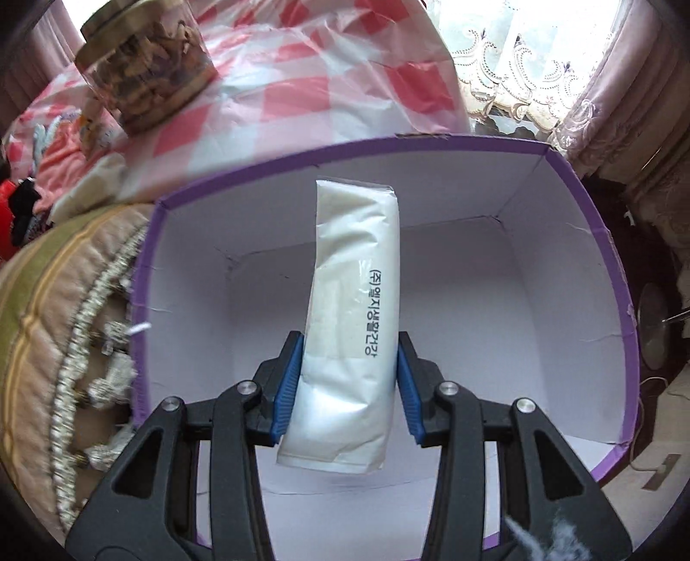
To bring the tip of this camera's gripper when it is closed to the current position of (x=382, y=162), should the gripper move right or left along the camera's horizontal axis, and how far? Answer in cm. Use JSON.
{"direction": "right", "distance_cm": 2.0}

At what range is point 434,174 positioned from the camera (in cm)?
18.0

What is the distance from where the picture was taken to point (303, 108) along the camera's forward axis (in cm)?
17.6

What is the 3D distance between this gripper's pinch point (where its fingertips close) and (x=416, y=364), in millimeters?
44

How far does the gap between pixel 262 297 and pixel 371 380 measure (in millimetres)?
169

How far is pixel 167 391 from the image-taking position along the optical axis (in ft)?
0.424

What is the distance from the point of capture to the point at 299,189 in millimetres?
174

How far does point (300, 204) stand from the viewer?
19.1 cm

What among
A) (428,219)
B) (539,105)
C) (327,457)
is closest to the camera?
(327,457)

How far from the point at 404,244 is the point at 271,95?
185mm

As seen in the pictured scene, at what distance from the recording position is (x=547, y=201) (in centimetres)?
17.2

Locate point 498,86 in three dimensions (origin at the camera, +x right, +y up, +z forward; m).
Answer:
(0.489, 0.597, 0.616)

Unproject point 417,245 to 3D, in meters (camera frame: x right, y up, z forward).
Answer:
(0.064, 0.022, 0.246)

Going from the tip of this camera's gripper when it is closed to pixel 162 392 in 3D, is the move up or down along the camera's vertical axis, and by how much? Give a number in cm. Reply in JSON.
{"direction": "down", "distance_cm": 4.3}

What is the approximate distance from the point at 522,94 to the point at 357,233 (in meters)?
1.071

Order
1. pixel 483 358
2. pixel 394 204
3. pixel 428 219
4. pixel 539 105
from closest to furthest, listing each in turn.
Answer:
pixel 394 204
pixel 483 358
pixel 428 219
pixel 539 105

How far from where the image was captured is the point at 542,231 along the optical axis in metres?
0.188

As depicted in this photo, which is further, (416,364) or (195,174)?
(195,174)

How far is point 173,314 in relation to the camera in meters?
0.155

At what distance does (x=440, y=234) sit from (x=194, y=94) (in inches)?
11.90

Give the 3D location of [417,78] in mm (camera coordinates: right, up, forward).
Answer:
(58, 162, 178)

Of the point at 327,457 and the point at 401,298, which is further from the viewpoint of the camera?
the point at 401,298

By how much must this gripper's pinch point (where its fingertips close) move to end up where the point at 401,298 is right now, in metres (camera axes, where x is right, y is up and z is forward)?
(0.045, 0.010, 0.101)

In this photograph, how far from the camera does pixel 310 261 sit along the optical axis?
0.811 ft

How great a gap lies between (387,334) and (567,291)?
17.9cm

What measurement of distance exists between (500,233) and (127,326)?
0.325m
